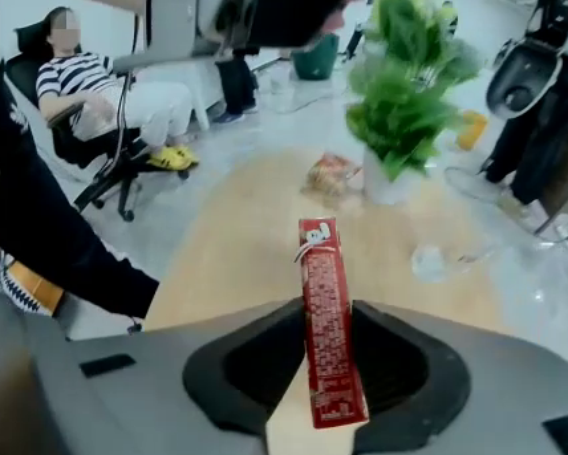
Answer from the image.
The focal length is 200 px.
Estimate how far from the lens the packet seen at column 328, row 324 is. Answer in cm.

Approximately 10.3 cm.

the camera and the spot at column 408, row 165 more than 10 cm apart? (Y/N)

Y

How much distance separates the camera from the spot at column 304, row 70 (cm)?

About 224.3 cm.

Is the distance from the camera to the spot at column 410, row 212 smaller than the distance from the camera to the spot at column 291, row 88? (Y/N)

Y

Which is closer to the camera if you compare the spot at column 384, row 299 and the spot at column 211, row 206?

the spot at column 384, row 299

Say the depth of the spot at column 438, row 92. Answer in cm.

It's roughly 16.6 cm from the lens.

